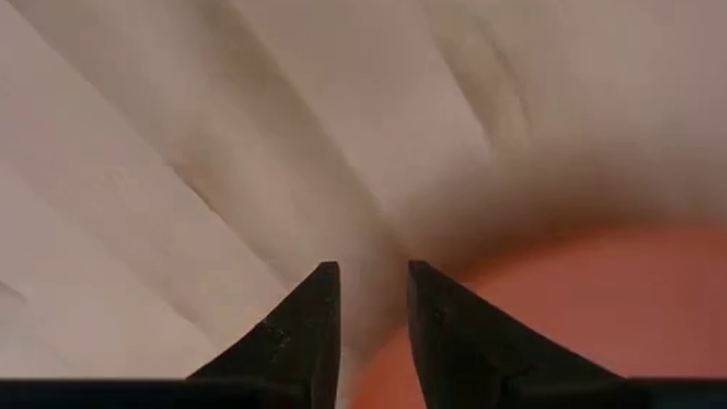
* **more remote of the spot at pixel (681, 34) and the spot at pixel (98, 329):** The spot at pixel (98, 329)
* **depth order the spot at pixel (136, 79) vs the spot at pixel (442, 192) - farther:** The spot at pixel (442, 192)
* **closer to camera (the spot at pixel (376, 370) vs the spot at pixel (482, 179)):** The spot at pixel (482, 179)
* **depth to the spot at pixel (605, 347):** 17.7 centimetres
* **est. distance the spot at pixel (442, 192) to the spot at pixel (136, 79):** 9.9 centimetres
